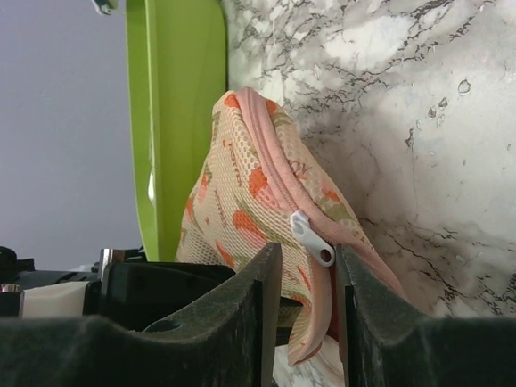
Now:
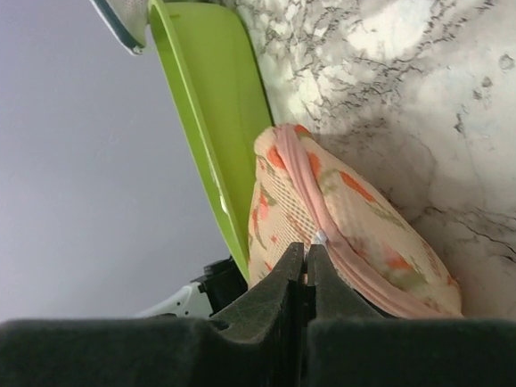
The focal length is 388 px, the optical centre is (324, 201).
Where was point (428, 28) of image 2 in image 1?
[402, 47]
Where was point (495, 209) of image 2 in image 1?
[425, 224]
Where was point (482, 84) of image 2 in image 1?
[439, 103]
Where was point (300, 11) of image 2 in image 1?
[286, 13]
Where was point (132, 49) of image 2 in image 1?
[100, 7]
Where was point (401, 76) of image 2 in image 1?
[367, 87]
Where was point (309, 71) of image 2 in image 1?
[279, 72]
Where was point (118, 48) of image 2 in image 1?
[86, 4]
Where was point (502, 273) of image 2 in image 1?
[417, 289]
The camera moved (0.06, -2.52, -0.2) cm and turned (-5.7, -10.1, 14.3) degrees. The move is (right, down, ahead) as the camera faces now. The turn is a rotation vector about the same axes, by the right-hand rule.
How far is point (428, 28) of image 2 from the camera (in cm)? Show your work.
Match in image 1: (402, 47)
Lens distortion: small
Without the rotation = (402, 47) rotated by (5.7, 10.1, -14.3) degrees = (431, -33)
Shift in y = -33 - 28 = -61 px
Pixels from centre = -33 - 201 = -234 px
Depth = (focal length * move down - pixels from centre * move ahead) / shift = (388 * (-2.52) - (-234) * (-0.2)) / (-61) = (-977.76 - 46.8) / (-61) = -1024.56 / (-61) = 16.8 cm
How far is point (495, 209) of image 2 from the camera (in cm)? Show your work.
Match in image 1: (425, 224)
Lens distortion: small
Without the rotation = (425, 224) rotated by (5.7, 10.1, -14.3) degrees = (500, 150)
Shift in y = 150 - 209 = -59 px
Pixels from centre = 150 - 201 = -51 px
Depth = (focal length * move down - pixels from centre * move ahead) / shift = (388 * (-2.52) - (-51) * (-0.2)) / (-59) = (-977.76 - 10.2) / (-59) = -987.96 / (-59) = 16.7 cm
